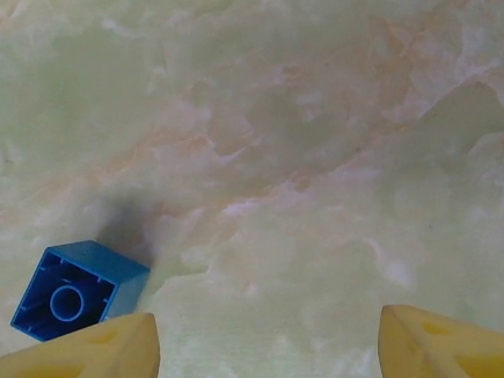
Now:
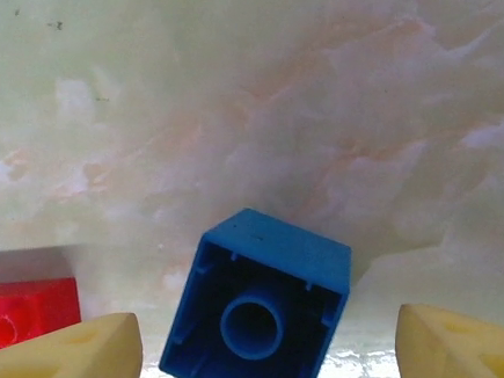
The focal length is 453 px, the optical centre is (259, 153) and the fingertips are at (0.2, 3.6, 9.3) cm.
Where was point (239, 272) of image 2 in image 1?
[65, 271]
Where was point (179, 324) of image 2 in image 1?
[26, 299]
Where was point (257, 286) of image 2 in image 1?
[74, 280]
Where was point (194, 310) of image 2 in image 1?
[37, 292]
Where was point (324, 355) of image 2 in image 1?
[103, 318]
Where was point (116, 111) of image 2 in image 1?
[17, 170]
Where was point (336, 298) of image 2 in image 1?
[112, 287]
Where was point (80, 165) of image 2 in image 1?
out of view
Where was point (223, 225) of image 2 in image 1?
[64, 245]
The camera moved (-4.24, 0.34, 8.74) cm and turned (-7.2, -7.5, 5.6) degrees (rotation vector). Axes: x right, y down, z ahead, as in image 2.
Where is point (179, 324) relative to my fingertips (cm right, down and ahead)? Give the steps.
Match in image 1: (26, 299)
Lens distortion: small
With the camera's turn undone = (26, 299) rotated by (7.2, 7.5, -5.6) degrees = (114, 250)
Disparity in y = 250 − 324 = -74 px
Pixels from centre = 250 − 153 = 97 px
Depth = (focal length × move down − pixels from centre × move ahead) / disparity = (453 × 0.34 − 97 × 8.74) / (-74) = (154.02 − 847.78) / (-74) = -693.76 / (-74) = 9.4 cm
Right of the camera = (x − centre x) × depth / focal length = (179 − 259) × 9.4 / 453 = -1.7 cm
Down from the camera = (y − centre y) × depth / focal length = (324 − 153) × 9.4 / 453 = 3.5 cm
Offset = (right, down, depth) − fingertips = (-1.7, 3.5, 9.4) − (0.2, 3.6, 9.3) = (-1.9, -0.1, 0.1) cm
Between the fingers? yes
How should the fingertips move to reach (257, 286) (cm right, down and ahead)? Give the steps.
Match in image 1: (74, 280)
Lens distortion: small
With the camera's turn undone = (74, 280) rotated by (7.2, 7.5, -5.6) degrees = (154, 230)
Disparity in x = 154 − 257 = -103 px
Pixels from centre = 154 − 259 = -105 px
Depth = (focal length × move right − pixels from centre × move ahead) / disparity = (453 × (-4.24) − (-105) × 8.74) / (-103) = (-1920.72 − (-917.7)) / (-103) = -1003.02 / (-103) = 9.7 cm
Right of the camera = (x − centre x) × depth / focal length = (257 − 259) × 9.7 / 453 = 0.0 cm
Down from the camera = (y − centre y) × depth / focal length = (286 − 153) × 9.7 / 453 = 2.8 cm
Offset = (right, down, depth) − fingertips = (0.0, 2.8, 9.7) − (0.2, 3.6, 9.3) = (-0.2, -0.8, 0.4) cm
Between the fingers? maybe
